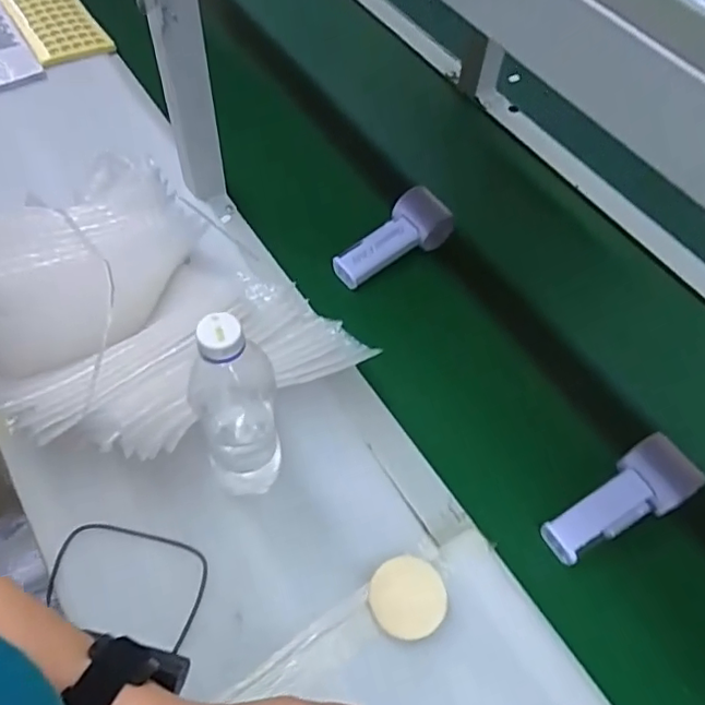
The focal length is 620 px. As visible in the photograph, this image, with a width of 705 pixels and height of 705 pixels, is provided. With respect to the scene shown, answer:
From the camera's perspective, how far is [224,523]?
561 millimetres

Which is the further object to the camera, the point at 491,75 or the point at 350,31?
the point at 350,31

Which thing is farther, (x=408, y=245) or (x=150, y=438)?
(x=408, y=245)

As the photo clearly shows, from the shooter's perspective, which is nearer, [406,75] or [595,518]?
[595,518]

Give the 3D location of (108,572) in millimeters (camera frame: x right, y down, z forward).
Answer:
(-222, 200, 563)

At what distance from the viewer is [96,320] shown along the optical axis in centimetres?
56.8

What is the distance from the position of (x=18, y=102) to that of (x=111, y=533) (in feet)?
2.187

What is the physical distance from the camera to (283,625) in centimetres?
52.5

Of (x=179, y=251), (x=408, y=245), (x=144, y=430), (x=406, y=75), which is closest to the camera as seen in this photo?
(x=144, y=430)

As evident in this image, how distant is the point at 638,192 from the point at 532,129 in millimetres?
249

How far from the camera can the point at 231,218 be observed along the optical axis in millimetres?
780

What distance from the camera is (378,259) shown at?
72.3 centimetres

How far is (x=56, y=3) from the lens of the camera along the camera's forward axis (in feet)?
3.151

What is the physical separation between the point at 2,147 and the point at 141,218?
513 millimetres

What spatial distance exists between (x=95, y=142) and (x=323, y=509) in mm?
715

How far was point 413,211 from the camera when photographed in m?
0.737

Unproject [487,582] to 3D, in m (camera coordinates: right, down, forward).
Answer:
(0.117, 0.200, 0.538)

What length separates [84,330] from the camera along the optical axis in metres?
0.567

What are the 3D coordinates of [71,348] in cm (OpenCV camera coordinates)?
(-26.4, -0.4, 58.3)

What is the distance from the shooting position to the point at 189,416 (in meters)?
0.507

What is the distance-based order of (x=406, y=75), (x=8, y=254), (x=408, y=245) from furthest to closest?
1. (x=406, y=75)
2. (x=408, y=245)
3. (x=8, y=254)

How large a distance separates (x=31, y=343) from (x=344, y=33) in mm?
824

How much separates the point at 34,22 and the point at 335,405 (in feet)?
2.753
